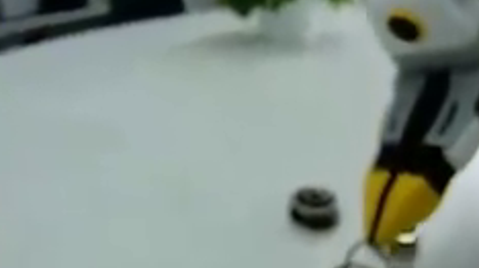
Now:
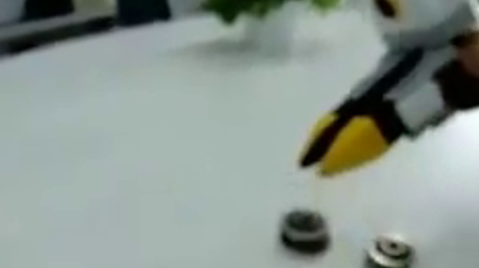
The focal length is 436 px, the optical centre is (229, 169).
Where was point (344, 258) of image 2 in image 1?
[354, 232]
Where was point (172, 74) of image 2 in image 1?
[187, 64]
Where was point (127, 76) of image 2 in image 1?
[142, 66]
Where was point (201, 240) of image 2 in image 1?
[213, 216]
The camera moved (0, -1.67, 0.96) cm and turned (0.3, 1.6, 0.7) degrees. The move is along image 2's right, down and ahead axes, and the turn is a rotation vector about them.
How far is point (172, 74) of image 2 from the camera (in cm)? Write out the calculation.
Match in image 1: (187, 64)
Lens distortion: small
Without the rotation = (187, 64) rotated by (-0.3, -1.6, -0.7) degrees = (173, 67)
Shift in y = 67 − 74 = -7 px, too small to triangulate
Depth by eye ≈ 82.6 cm
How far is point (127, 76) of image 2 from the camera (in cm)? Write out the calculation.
Match in image 1: (142, 66)
Lens distortion: small
Without the rotation = (142, 66) rotated by (-0.3, -1.6, -0.7) degrees = (128, 69)
Shift in y = 69 − 76 = -7 px, too small to triangulate
Depth by eye ≈ 82.7 cm
